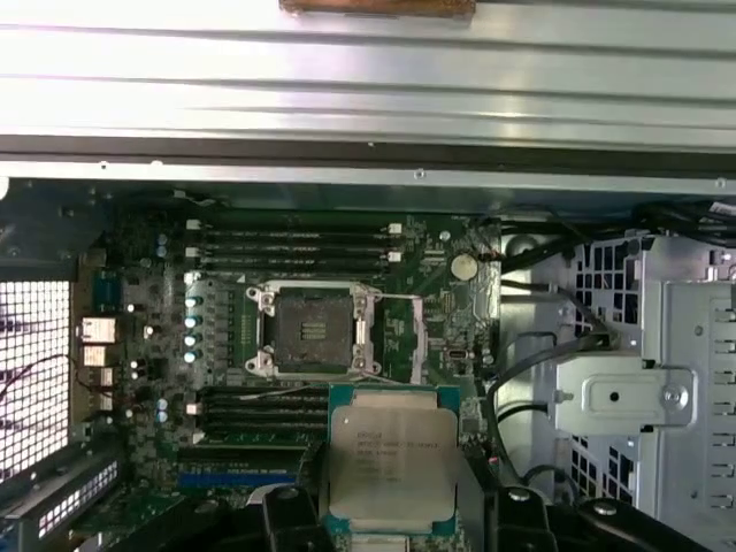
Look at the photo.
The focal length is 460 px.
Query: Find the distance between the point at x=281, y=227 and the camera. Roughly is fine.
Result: Estimated at 35cm.
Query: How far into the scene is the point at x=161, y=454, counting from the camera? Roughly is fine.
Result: It's roughly 35cm from the lens.
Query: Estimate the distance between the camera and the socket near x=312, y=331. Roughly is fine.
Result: 35cm, roughly.
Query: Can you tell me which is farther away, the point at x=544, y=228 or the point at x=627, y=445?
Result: The point at x=544, y=228 is further.
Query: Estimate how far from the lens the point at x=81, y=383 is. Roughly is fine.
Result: About 32cm from the camera.
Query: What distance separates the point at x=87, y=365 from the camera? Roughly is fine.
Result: Approximately 32cm.
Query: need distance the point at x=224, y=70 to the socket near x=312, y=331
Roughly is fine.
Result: The distance is about 22cm.
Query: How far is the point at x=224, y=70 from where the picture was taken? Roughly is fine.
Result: Roughly 37cm from the viewpoint.
